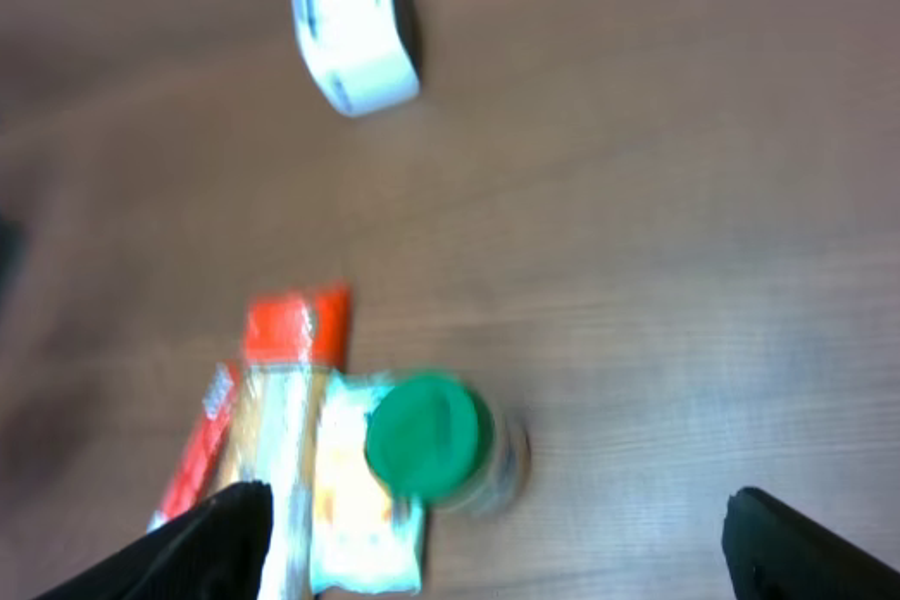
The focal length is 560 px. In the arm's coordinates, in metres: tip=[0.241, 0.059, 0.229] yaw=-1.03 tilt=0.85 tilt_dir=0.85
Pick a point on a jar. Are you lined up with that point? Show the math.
Jar: at (449, 457)
Spot straight below the gripper: (646, 522)
Offset right in the image ≈ -0.082 m
Offset up in the image ≈ 0.028 m
Image right, in the arm's axes = (cos(yaw), sin(yaw)) = (cos(-1.03), sin(-1.03)) = (0.515, -0.857)
Image up, in the arm's axes = (-sin(yaw), cos(yaw)) = (0.857, 0.515)
Move = offset right · image right + offset up · image up = -0.082 · (0.515, -0.857) + 0.028 · (0.857, 0.515) = (-0.018, 0.085) m
New position = tip + move = (0.241, 0.059) + (-0.018, 0.085) = (0.223, 0.144) m
Distance to move = √((-0.018)² + 0.085²) = 0.087 m
Lined up (within 0.02 m)? 0.087 ≥ 0.02, so no
